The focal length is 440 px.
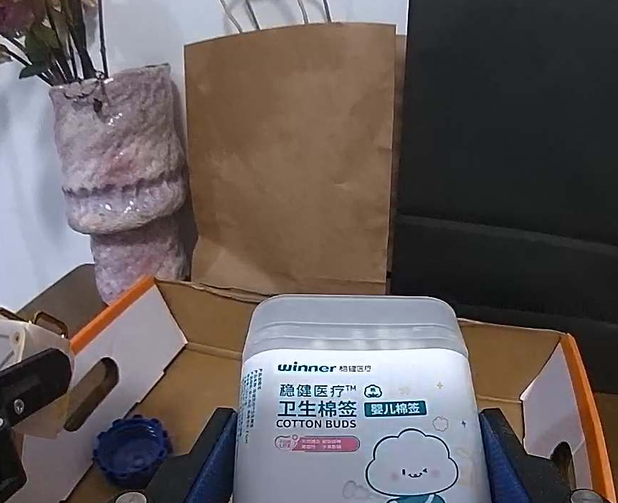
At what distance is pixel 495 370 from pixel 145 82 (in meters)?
0.374

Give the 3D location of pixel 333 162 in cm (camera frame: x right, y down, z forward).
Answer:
(1.8, -7.1, 34.8)

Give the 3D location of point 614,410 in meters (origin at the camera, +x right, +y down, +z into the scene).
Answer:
(0.241, 0.122, 0.270)

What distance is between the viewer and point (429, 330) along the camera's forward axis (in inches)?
4.48

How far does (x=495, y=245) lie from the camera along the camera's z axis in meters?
0.287

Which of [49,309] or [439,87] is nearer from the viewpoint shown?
[439,87]

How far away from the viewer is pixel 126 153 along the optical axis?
1.194 ft

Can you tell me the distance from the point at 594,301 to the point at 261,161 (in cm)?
29.2

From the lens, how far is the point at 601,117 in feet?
0.751

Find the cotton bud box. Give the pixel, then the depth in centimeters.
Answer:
(358, 444), 9.0 centimeters

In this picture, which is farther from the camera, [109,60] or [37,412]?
[109,60]

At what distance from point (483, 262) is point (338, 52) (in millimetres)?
195

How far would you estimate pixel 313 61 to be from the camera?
0.329 m

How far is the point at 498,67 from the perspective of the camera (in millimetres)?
244

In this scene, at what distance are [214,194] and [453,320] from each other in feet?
1.081

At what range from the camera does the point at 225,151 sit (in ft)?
1.278

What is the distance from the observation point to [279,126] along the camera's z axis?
14.06 inches

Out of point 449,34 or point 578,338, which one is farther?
point 578,338
